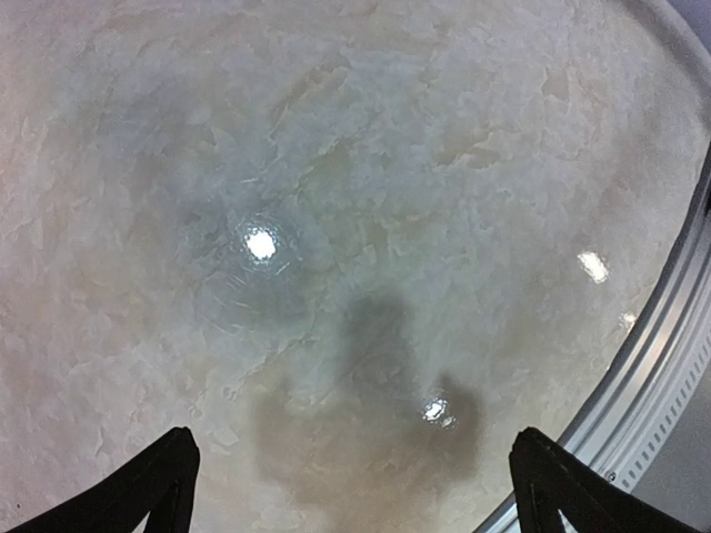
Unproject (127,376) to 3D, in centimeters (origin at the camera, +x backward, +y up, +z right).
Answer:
(-22.0, -7.9, -15.4)

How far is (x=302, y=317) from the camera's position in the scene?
0.23 meters

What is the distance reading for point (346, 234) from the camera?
0.791ft

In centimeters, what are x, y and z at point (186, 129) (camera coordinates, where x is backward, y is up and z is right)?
(-23.3, 9.0, -11.4)

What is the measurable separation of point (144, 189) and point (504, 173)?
0.833 ft

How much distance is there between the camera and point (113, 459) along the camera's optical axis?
0.21 m

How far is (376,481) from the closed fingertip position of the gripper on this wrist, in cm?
17.5

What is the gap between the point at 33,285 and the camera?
0.21m

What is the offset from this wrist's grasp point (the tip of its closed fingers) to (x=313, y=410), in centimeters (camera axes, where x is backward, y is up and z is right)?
(-14.0, -4.5, -2.6)

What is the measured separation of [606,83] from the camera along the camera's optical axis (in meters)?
0.28

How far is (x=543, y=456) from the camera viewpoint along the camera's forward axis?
0.08 metres

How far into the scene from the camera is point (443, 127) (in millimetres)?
253

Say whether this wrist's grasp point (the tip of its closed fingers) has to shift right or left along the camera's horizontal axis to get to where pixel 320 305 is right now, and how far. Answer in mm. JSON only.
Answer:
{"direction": "left", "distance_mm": 21}

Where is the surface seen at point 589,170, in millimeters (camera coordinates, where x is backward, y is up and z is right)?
(-266, 75, 196)

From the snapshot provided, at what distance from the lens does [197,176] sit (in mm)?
232

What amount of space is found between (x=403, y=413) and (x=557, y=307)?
13.8 cm

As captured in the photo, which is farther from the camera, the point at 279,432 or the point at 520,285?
the point at 520,285

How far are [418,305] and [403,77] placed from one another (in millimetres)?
163

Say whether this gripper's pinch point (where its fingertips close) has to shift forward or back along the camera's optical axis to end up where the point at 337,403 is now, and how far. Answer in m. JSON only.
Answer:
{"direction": "forward", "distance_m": 0.142}

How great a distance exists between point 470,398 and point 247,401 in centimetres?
15.2

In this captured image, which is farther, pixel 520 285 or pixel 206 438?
pixel 520 285

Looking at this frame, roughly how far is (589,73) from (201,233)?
0.35 m

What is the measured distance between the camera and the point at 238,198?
9.24 inches

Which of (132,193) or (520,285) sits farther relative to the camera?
(520,285)

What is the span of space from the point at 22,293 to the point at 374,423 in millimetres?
280
